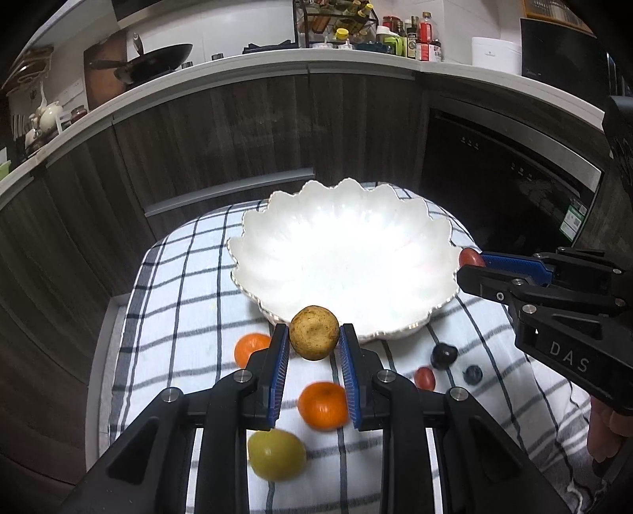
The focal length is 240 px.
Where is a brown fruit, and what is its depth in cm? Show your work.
Pixel: (314, 331)
Edges: (299, 355), (329, 310)
Apparent size = sqrt((329 - 299)^2 + (355 - 310)^2) = 54 px
Physical size ≈ 2.6 cm
Depth = focal length * physical size / apparent size = 240 * 2.6 / 54 = 11.6 cm
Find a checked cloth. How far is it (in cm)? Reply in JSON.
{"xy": [178, 316], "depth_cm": 27.8}
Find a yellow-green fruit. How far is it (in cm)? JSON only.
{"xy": [277, 455], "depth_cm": 13.5}
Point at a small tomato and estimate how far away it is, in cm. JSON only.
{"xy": [425, 378], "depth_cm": 19.7}
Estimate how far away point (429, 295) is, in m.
0.26
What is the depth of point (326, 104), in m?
0.59
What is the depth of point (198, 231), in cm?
41.3
